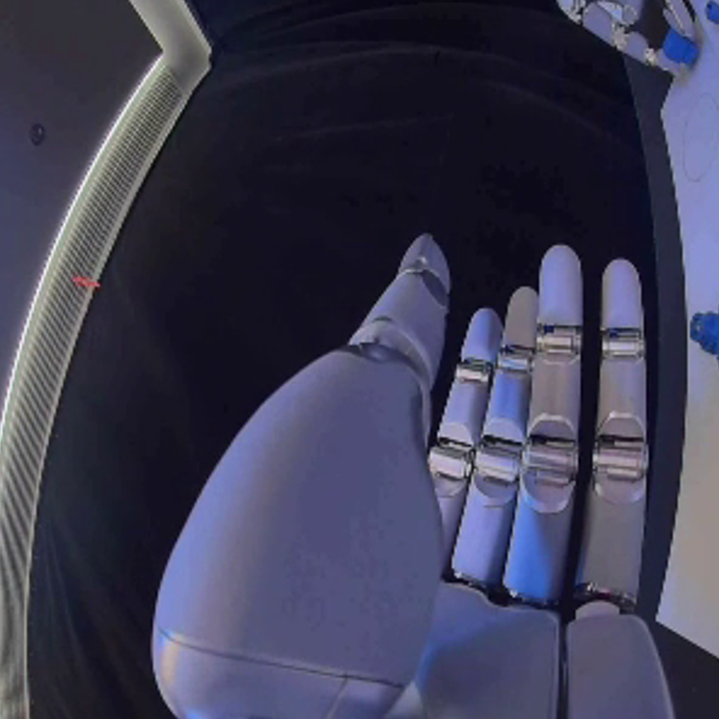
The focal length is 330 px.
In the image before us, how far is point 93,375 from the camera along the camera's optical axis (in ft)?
2.714

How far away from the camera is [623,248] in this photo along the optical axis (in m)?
0.424

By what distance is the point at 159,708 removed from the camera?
0.481 meters

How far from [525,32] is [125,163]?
4.359 feet

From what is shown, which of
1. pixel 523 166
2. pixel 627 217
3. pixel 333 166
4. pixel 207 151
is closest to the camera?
pixel 627 217

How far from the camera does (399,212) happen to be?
0.582 metres

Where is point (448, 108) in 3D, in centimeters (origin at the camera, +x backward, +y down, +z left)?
(-61.8, -43.2, -18.0)

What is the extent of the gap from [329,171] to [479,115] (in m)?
0.329

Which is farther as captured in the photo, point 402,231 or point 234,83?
point 234,83

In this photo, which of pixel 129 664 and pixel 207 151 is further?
pixel 207 151

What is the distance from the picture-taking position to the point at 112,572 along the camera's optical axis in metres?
0.610

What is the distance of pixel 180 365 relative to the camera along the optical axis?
67.9 cm

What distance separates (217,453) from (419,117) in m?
0.679

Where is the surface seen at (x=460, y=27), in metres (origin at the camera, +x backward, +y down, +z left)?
(-0.692, -0.709, -0.250)

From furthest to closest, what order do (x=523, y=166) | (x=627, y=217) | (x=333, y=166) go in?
(x=333, y=166) → (x=523, y=166) → (x=627, y=217)

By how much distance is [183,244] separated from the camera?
802 mm

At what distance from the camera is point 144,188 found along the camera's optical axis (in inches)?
39.98

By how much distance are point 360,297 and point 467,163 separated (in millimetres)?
288

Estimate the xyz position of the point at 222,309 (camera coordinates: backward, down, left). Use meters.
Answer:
(-0.675, -0.087, 0.292)

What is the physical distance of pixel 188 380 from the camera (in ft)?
2.164

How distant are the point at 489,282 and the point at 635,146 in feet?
1.342

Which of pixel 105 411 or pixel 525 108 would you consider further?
pixel 105 411

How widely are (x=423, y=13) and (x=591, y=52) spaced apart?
472mm
